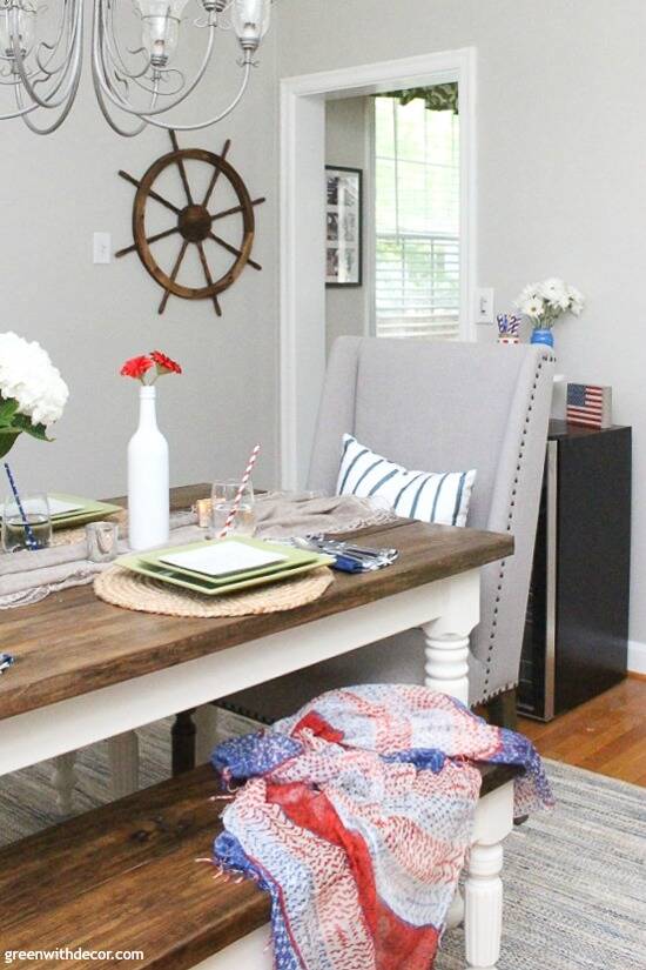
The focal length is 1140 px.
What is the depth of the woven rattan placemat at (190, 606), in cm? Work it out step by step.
Endpoints: (93, 591), (324, 594)
True size: about 34.0 cm
Size in pixels = sqrt((324 - 93)^2 + (594 - 591)^2) = 231 px
Depth = focal length * true size / size in pixels = 1140 * 34.0 / 231 = 167.8 cm
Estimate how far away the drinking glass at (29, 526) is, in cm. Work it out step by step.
Endpoints: (25, 497), (25, 549)
True size: about 9.0 cm
Size in pixels = 549 - 497 = 52 px
Depth = focal length * true size / size in pixels = 1140 * 9.0 / 52 = 197.3 cm
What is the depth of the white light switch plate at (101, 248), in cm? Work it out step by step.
Endpoints: (101, 232), (101, 264)
True size: about 11.8 cm
Size in pixels = 264 - 232 = 32 px
Depth = focal length * true size / size in pixels = 1140 * 11.8 / 32 = 420.4 cm
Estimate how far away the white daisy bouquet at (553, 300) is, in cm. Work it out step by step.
Endpoints: (515, 303), (583, 303)
True size: about 22.3 cm
Size in pixels = 583 - 515 = 68 px
Depth = focal length * true size / size in pixels = 1140 * 22.3 / 68 = 373.9 cm
